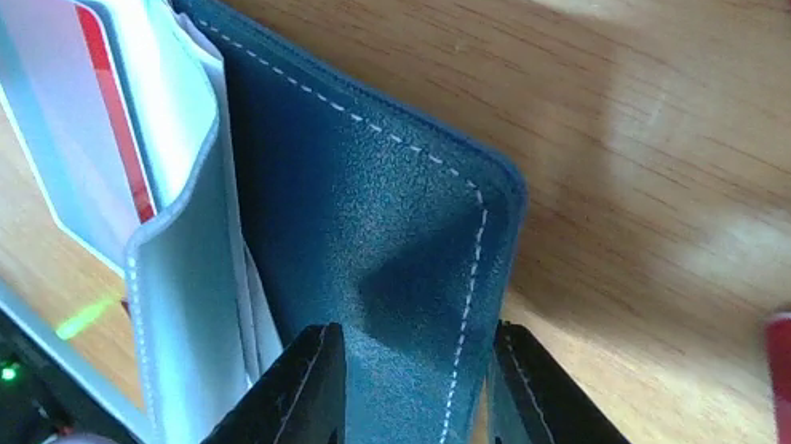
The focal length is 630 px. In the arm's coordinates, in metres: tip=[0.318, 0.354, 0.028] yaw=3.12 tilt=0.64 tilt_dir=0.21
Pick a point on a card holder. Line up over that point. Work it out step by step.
Card holder: pixel (381, 219)
Where the gripper would land: (437, 331)
Gap right in the picture ≈ -0.010 m
Gap up in the picture ≈ 0.018 m
Picture right, in the arm's axes = (cos(yaw), sin(yaw)) = (cos(3.12), sin(3.12)) = (-1.000, 0.022)
Picture up, in the arm's axes = (-sin(yaw), cos(yaw)) = (-0.022, -1.000)
Move = gap right · picture right + gap up · picture up = -0.010 · (-1.000, 0.022) + 0.018 · (-0.022, -1.000) = (0.010, -0.018) m
New position = tip + move = (0.318, 0.354) + (0.010, -0.018) = (0.328, 0.336) m
Length of the move = √(0.010² + (-0.018)²) = 0.021 m
Already lined up (within 0.02 m)? 0.021 ≥ 0.02, so no
